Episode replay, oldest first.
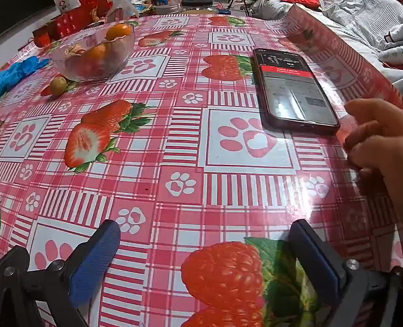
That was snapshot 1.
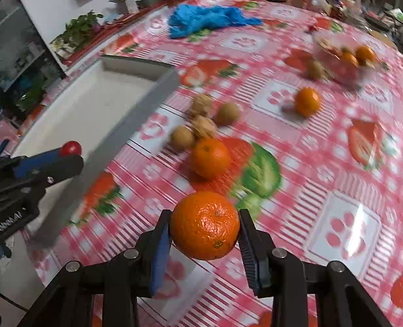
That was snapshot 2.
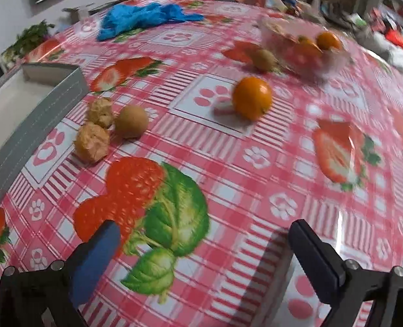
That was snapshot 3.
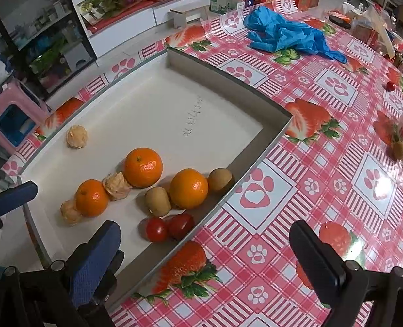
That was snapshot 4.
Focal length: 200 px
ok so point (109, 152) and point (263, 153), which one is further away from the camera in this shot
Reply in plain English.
Of point (109, 152) and point (263, 153), the one sitting further away is point (109, 152).

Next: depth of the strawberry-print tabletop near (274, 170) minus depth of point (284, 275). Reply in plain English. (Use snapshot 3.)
From the viewpoint, the strawberry-print tabletop near (274, 170) is farther than point (284, 275) by approximately 0.039 m.

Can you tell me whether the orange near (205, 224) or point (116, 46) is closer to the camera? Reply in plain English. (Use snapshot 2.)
Out of the orange near (205, 224) and point (116, 46), closest to the camera is the orange near (205, 224).

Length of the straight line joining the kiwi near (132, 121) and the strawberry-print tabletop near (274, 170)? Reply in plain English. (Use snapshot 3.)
Between the kiwi near (132, 121) and the strawberry-print tabletop near (274, 170), the distance is 0.108 m.

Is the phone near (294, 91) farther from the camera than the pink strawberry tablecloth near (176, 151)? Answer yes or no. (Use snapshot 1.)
Yes

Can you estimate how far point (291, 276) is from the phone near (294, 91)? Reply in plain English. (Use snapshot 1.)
Point (291, 276) lies at a distance from the phone near (294, 91) of about 0.169 m.

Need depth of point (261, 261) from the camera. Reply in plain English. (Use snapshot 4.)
The range from the camera to point (261, 261) is 0.164 m.

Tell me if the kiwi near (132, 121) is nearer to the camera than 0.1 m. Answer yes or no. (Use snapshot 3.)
No

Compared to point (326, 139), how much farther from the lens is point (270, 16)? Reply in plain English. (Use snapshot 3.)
The additional distance from the camera to point (270, 16), beyond point (326, 139), is 0.210 m.

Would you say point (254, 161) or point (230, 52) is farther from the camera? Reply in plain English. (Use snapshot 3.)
Of the pair point (254, 161) and point (230, 52), the one farther out is point (230, 52).

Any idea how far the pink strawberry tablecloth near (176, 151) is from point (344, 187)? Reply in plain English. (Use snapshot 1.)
The distance from the pink strawberry tablecloth near (176, 151) to point (344, 187) is 0.132 m.

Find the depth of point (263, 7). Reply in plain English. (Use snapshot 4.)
In camera coordinates, point (263, 7) has a depth of 0.326 m.

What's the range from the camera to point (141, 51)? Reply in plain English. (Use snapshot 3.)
Measured from the camera, point (141, 51) is 0.241 m away.

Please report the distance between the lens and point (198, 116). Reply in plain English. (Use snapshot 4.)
Point (198, 116) sits 0.237 m from the camera.

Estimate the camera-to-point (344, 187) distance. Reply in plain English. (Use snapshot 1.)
The distance between the lens and point (344, 187) is 0.126 m.

